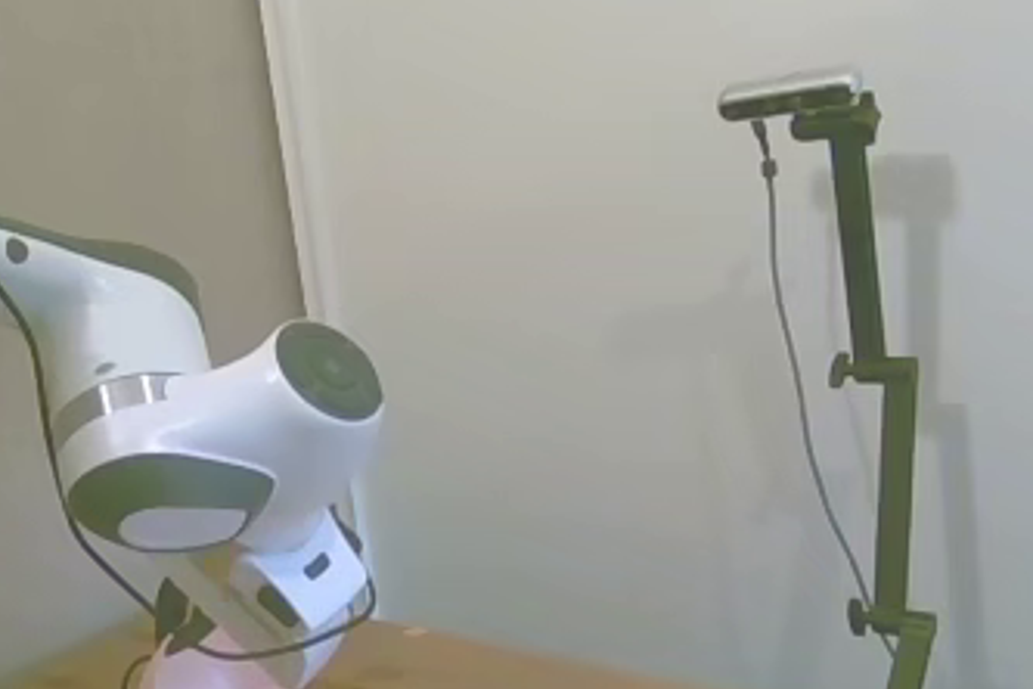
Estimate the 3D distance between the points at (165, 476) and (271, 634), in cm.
20.6
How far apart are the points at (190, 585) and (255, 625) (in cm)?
5.7
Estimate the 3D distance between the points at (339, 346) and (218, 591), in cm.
22.2
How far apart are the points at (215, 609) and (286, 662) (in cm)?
6.3
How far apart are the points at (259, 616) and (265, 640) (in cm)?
1.9
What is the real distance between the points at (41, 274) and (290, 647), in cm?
29.0
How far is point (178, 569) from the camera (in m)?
0.829
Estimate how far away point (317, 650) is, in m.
0.782
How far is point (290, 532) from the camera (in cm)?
73.3
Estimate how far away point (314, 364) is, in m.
0.657
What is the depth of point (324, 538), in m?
0.777
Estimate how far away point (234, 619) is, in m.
0.819
